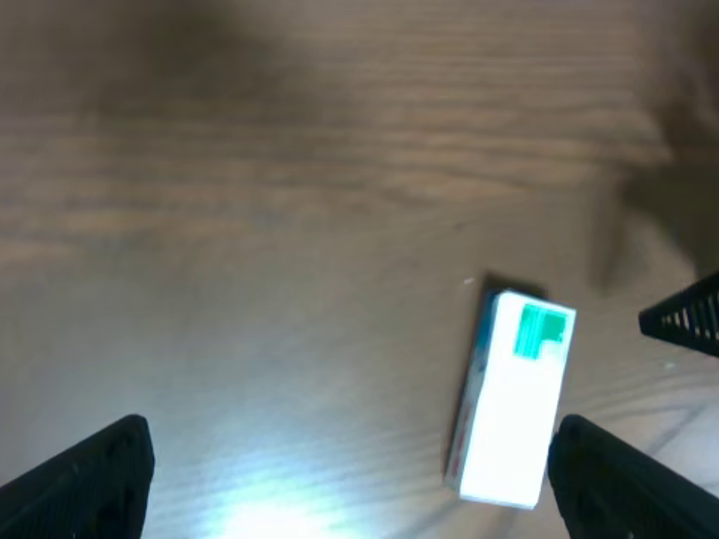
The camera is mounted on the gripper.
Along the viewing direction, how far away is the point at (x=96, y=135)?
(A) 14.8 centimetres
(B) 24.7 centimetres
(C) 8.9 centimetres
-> B
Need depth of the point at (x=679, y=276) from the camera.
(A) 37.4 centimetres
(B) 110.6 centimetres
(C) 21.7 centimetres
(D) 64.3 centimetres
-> A
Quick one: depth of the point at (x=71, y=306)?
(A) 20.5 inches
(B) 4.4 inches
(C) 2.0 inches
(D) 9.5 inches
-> D
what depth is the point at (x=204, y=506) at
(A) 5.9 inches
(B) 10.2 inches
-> B
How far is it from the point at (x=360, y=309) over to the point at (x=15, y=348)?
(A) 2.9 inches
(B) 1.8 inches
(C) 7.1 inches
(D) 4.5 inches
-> C
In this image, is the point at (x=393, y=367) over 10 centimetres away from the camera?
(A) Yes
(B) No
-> A
